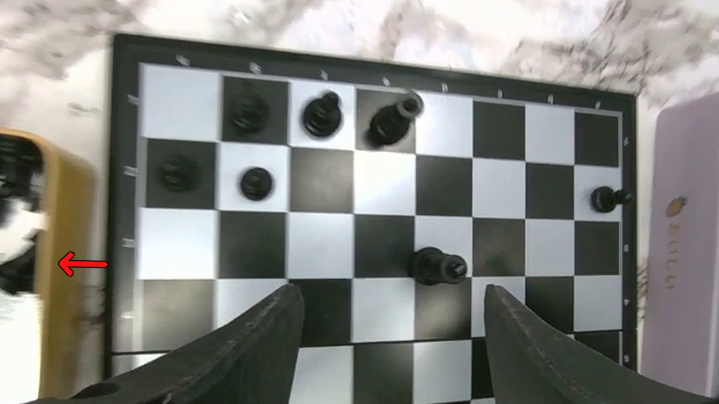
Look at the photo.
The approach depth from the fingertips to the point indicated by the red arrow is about 3.5 cm.
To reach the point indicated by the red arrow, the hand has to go left.
